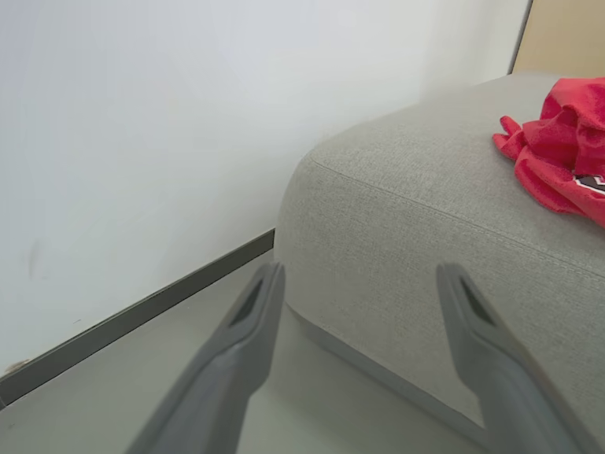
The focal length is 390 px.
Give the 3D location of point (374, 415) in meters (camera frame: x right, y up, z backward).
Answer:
(0.099, -0.265, -0.529)

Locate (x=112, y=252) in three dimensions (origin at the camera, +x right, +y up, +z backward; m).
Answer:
(-0.269, -0.036, -0.599)

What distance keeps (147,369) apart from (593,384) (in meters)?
0.56

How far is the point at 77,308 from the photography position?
0.59 meters

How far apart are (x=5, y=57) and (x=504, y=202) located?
51.6 centimetres

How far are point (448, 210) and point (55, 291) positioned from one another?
517 millimetres

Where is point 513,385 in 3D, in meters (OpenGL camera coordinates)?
(0.040, -0.030, -0.067)

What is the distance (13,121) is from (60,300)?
246mm

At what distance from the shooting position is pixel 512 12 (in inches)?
54.38

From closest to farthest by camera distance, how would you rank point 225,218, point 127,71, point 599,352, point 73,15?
point 599,352, point 73,15, point 127,71, point 225,218

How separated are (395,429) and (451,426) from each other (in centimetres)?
7.6

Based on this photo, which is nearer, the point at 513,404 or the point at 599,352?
the point at 513,404

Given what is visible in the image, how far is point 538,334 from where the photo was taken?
310 millimetres

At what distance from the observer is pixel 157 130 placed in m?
0.57

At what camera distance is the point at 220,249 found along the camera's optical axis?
761mm

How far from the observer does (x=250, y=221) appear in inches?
31.08

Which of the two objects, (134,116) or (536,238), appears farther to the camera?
(134,116)

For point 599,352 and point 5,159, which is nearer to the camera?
point 599,352

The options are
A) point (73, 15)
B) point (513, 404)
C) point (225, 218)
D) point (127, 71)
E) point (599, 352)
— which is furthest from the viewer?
point (225, 218)

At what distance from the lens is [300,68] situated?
713 millimetres

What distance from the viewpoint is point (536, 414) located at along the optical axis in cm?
6.1

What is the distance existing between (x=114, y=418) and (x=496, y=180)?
55.0 cm

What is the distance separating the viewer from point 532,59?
145.6cm
